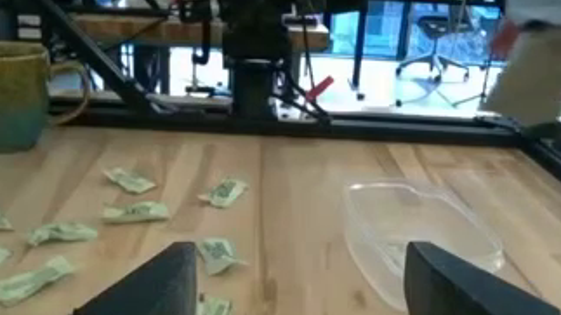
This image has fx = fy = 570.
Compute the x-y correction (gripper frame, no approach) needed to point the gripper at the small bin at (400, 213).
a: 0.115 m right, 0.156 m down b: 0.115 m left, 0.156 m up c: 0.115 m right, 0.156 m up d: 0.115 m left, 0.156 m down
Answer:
a
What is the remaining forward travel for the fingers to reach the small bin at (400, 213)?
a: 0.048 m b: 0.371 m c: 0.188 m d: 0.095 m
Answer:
b
